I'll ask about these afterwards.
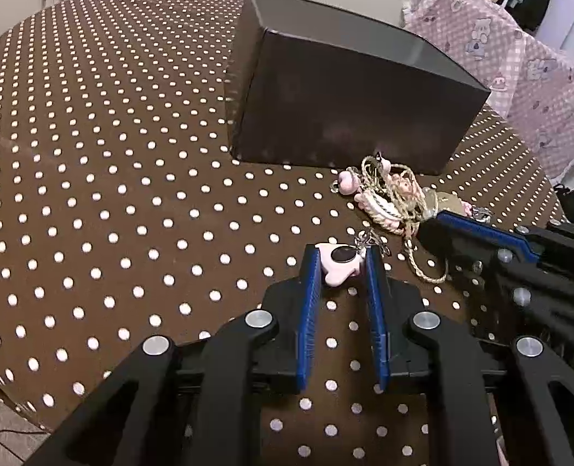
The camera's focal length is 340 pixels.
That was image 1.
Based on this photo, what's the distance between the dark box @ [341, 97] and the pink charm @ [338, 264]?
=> 76 mm
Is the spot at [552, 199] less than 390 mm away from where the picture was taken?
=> yes
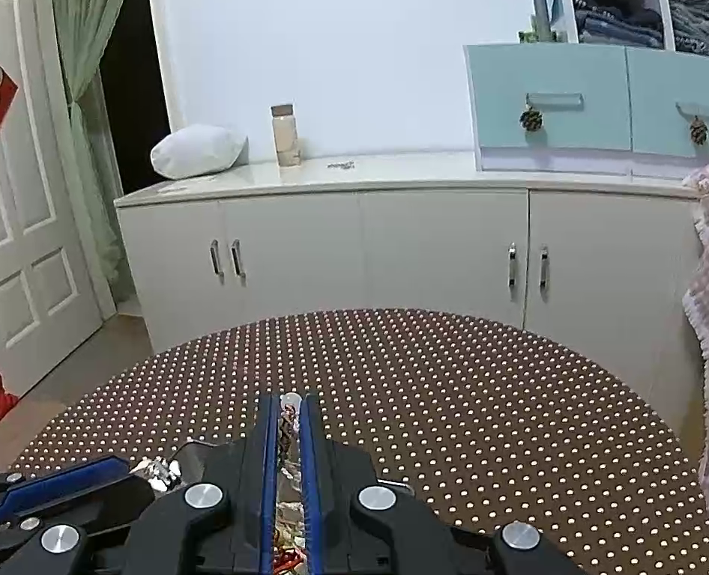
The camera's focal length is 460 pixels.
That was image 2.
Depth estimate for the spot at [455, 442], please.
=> 330 mm
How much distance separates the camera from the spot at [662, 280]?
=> 851 mm
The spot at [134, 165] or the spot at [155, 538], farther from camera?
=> the spot at [134, 165]
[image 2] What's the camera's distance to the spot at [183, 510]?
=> 69 mm
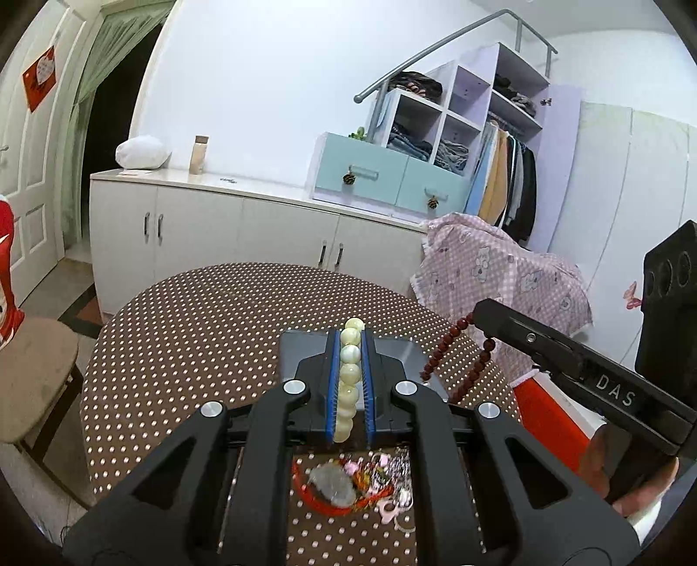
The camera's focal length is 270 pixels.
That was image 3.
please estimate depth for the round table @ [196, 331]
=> 282 mm
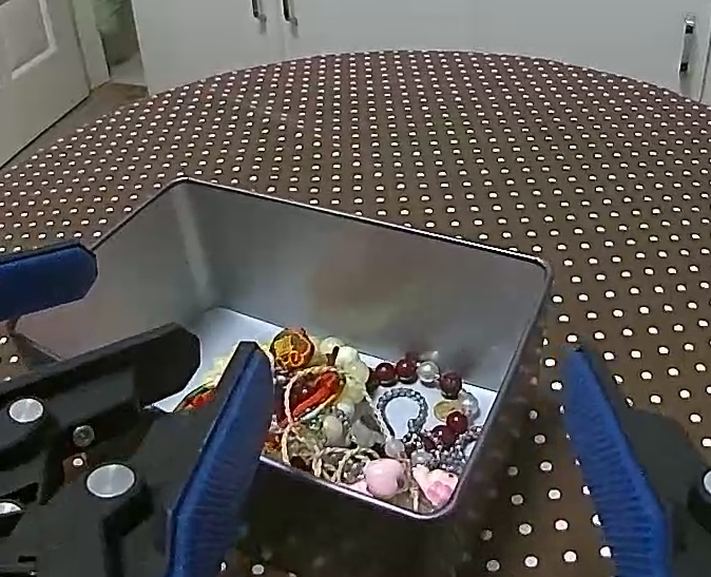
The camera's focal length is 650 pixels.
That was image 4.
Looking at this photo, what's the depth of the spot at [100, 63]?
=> 2228 mm
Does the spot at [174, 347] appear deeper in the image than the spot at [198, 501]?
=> yes
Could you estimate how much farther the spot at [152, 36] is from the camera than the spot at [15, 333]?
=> 1084 mm
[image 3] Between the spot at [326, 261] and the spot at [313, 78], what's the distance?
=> 977 mm
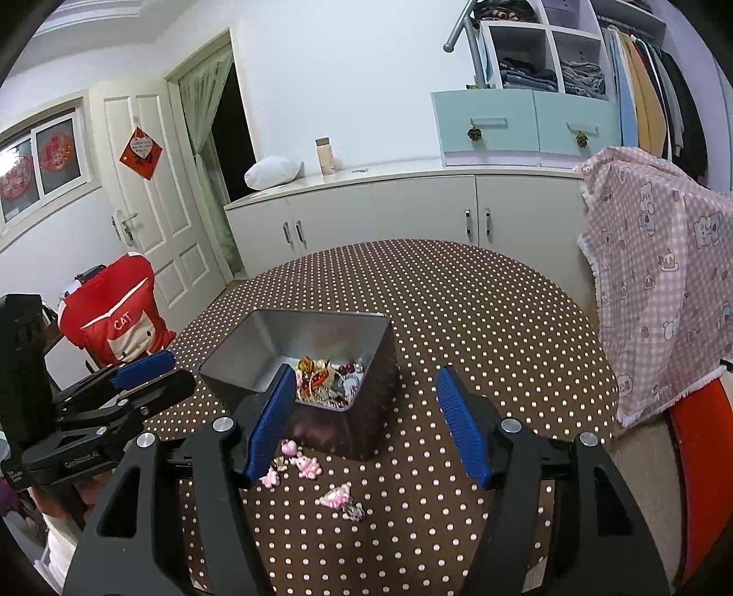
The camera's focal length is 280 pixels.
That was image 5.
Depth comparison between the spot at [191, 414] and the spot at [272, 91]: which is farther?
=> the spot at [272, 91]
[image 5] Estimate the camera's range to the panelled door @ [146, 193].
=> 1376 mm
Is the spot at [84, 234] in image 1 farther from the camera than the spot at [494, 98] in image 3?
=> no
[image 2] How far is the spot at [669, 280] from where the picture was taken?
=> 847 mm
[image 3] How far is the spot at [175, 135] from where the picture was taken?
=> 1094 mm
